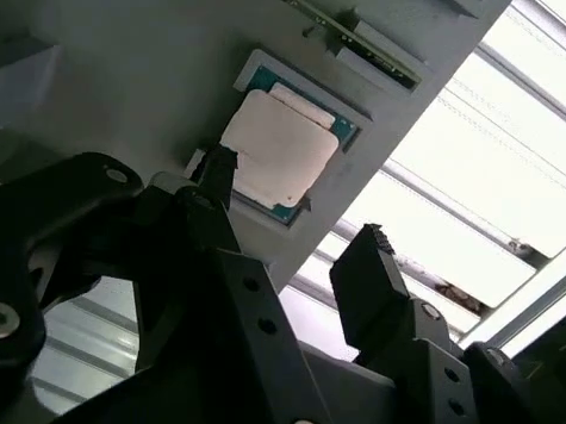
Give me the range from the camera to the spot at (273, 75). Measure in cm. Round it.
Approximately 18 cm
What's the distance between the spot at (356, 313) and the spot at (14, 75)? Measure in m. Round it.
Approximately 0.14 m
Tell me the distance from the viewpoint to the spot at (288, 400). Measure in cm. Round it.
Approximately 7 cm
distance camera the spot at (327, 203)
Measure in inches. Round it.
Approximately 9 in
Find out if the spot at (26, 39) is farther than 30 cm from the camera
Nope
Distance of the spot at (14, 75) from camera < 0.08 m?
Nope
